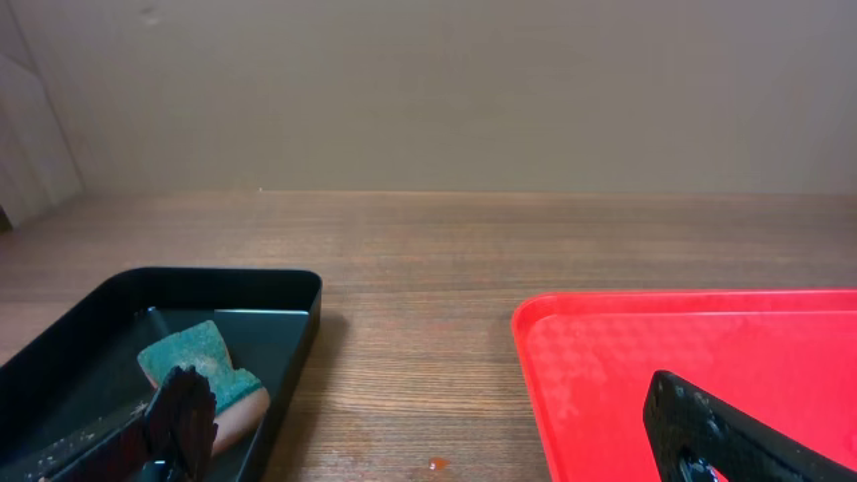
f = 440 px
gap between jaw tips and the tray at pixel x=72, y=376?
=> roughly 35.2 centimetres
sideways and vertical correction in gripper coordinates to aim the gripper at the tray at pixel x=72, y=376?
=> left by 26.4 centimetres, then down by 15.8 centimetres
